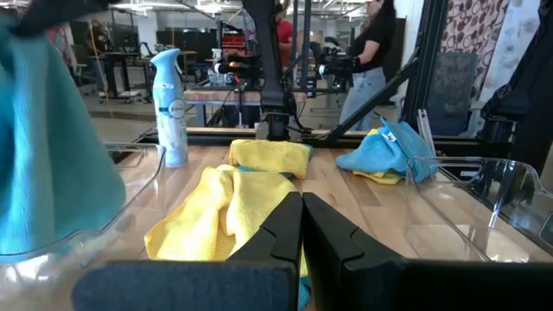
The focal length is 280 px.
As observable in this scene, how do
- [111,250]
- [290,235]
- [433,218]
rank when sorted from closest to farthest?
[290,235] < [111,250] < [433,218]

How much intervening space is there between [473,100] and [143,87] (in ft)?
13.900

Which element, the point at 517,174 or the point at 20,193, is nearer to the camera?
the point at 20,193

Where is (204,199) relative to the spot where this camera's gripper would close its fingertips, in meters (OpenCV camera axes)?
(-0.092, 0.027, 0.201)

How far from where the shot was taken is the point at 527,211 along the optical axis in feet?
1.477

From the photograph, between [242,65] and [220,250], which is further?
[242,65]

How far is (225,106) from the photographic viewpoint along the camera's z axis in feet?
6.070

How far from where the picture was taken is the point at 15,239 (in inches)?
9.50

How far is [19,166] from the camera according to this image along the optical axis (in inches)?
9.38

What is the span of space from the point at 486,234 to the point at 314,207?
43.9cm

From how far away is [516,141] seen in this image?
76.1cm

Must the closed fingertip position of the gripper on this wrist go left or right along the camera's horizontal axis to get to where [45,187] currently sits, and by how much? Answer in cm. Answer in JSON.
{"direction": "left", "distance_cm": 22.4}

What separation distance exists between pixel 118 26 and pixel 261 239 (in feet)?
15.917

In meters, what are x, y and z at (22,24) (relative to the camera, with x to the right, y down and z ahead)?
(-0.223, -0.116, 0.241)

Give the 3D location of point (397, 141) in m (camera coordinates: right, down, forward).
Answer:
(0.240, -0.034, 0.566)

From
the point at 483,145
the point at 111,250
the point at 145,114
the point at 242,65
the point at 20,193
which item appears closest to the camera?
the point at 20,193

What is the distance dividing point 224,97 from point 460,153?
1.296m

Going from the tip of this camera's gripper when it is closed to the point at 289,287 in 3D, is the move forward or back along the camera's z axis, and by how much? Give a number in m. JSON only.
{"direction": "back", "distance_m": 0.074}

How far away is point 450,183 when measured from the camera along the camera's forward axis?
0.561 m

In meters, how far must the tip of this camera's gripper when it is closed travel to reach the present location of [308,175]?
0.482

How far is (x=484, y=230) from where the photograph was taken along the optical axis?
0.413m

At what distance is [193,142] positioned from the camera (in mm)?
772

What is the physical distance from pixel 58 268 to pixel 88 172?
0.433ft

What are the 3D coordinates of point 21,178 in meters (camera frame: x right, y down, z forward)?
(-0.222, 0.017, 0.239)

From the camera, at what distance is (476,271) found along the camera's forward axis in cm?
3.5

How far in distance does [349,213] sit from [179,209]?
263 millimetres

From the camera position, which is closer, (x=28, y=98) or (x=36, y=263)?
(x=28, y=98)
